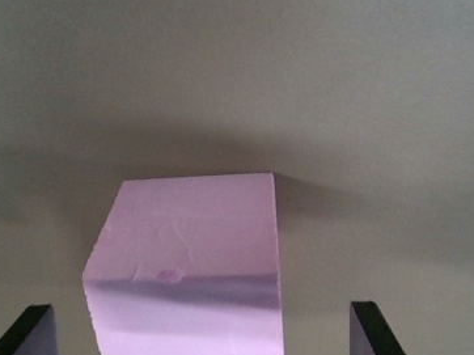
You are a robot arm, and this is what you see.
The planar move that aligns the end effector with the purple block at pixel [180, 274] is 1 cm to the left and 2 cm up.
